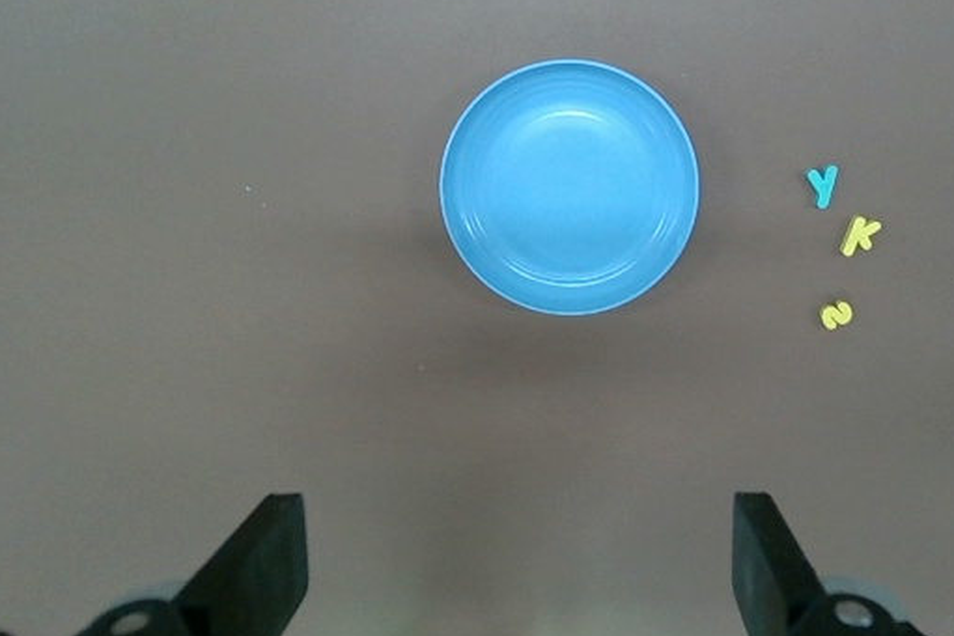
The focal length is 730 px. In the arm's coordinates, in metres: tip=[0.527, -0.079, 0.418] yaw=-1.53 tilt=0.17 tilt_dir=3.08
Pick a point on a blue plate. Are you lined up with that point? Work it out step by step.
Blue plate: pixel (568, 163)
Where the gripper would land: (562, 180)
Error right in the picture ≈ 0.005 m
Error up in the picture ≈ 0.014 m
Picture right, in the arm's axes = (cos(yaw), sin(yaw)) = (cos(-1.53), sin(-1.53)) = (0.041, -0.999)
Picture up, in the arm's axes = (-sin(yaw), cos(yaw)) = (0.999, 0.041)
Move = error right × picture right + error up × picture up = 0.005 × (0.041, -0.999) + 0.014 × (0.999, 0.041) = (0.014, -0.004) m
Target = tip + move = (0.527, -0.079) + (0.014, -0.004) = (0.541, -0.083) m
Length of the move = √(0.014² + (-0.004)²) = 0.015 m
Lined up (within 0.02 m)? 0.015 < 0.02, so yes
